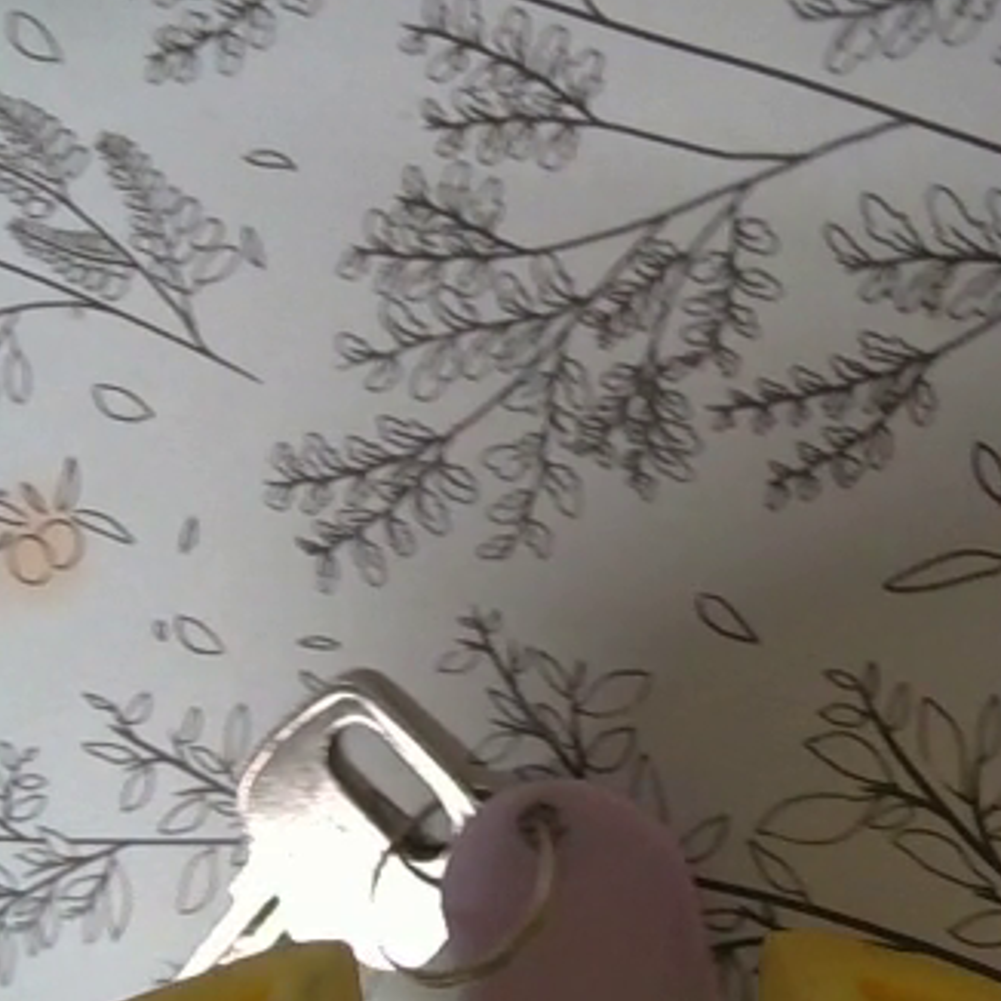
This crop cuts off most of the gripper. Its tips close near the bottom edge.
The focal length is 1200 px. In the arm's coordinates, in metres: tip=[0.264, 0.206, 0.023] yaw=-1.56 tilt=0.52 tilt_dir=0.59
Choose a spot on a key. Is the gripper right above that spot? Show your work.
Key: at (323, 827)
Spot straight below the gripper: (588, 955)
Gap right in the picture ≈ -0.027 m
Gap up in the picture ≈ 0.009 m
Picture right, in the arm's axes = (cos(yaw), sin(yaw)) = (cos(-1.56), sin(-1.56)) = (0.011, -1.000)
Picture up, in the arm's axes = (-sin(yaw), cos(yaw)) = (1.000, 0.011)
Move = gap right × picture right + gap up × picture up = -0.027 × (0.011, -1.000) + 0.009 × (1.000, 0.011) = (0.009, 0.027) m
Goal = tip + move = (0.264, 0.206) + (0.009, 0.027) = (0.273, 0.233) m
Distance to move = √(0.009² + 0.027²) = 0.028 m
Lined up (within 0.02 m)? 0.028 ≥ 0.02, so no
